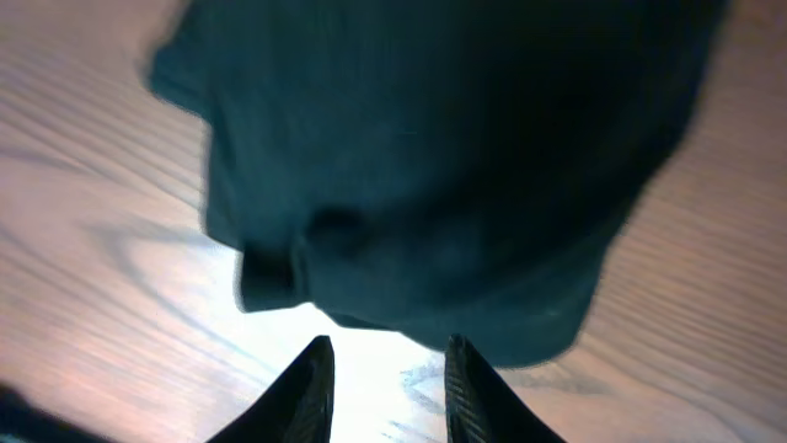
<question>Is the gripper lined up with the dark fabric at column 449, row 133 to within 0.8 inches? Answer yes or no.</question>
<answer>No.</answer>
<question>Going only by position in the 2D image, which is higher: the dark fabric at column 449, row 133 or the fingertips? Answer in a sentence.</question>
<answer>The dark fabric at column 449, row 133 is higher in the 2D image.</answer>
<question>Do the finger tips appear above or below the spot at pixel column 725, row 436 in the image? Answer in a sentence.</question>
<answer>The finger tips appear above the spot at pixel column 725, row 436 in the image.</answer>
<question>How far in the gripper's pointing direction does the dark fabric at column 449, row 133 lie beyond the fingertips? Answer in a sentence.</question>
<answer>The gripper's remaining advance to be level with the dark fabric at column 449, row 133 is 10.5 centimeters.</answer>
